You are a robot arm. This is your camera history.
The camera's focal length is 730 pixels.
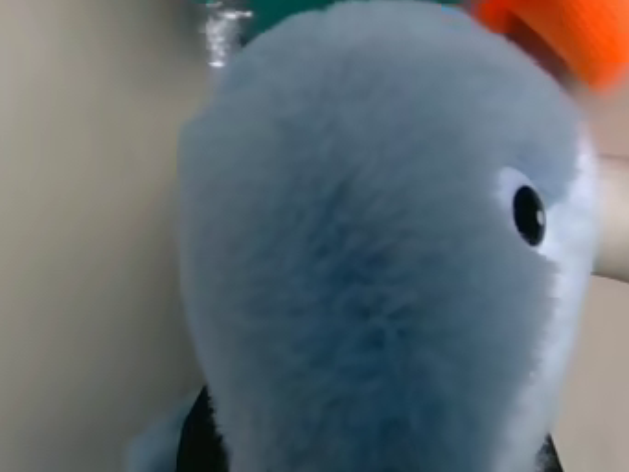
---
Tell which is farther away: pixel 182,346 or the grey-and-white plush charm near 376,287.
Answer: pixel 182,346
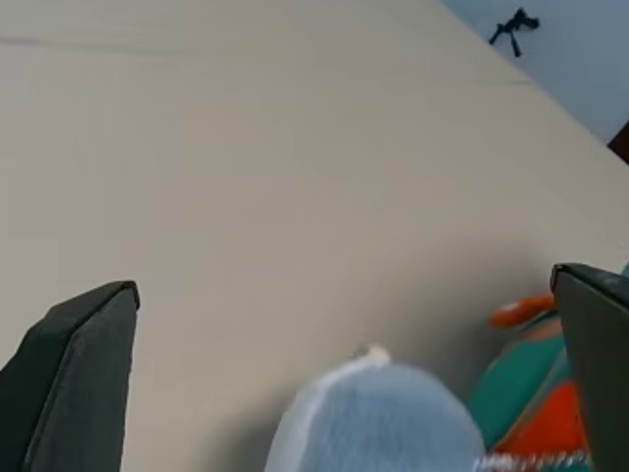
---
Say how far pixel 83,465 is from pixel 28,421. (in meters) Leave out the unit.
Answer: 0.014
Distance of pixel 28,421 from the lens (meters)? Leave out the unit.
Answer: 0.082
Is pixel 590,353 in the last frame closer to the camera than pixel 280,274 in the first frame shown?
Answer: no
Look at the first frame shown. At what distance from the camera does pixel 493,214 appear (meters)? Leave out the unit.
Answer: 0.072
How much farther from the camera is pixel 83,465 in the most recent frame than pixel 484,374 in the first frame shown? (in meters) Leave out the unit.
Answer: 0.024
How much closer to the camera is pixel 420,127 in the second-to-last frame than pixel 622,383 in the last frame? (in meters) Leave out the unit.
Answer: 0.023
